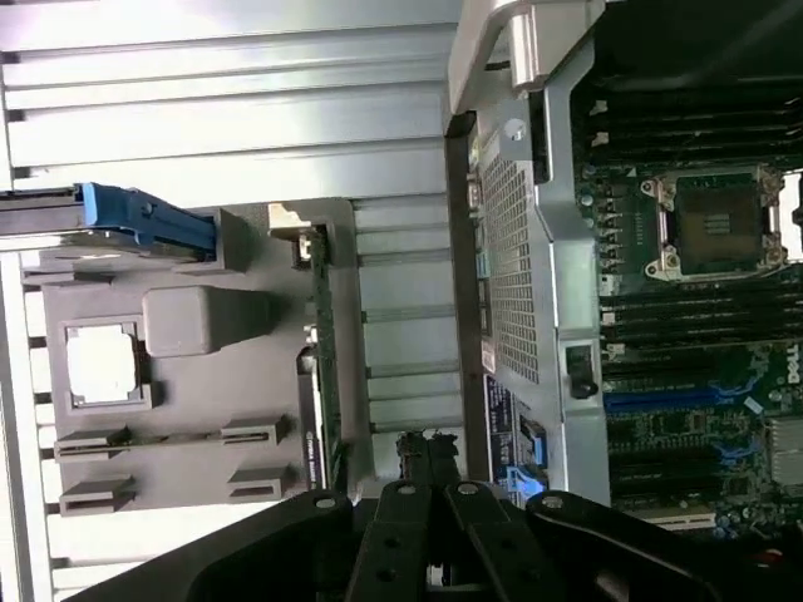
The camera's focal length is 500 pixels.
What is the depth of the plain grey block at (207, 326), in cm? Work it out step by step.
Real size: about 2.7 cm
Edge pixels: (204, 286), (210, 352)
Size in pixels = sqrt((210 - 204)^2 + (352 - 286)^2) = 66 px
Distance = focal length * real size / size in pixels = 500 * 2.7 / 66 = 20.5 cm
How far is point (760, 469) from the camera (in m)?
0.335
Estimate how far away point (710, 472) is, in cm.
33.5
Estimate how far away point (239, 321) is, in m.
0.253
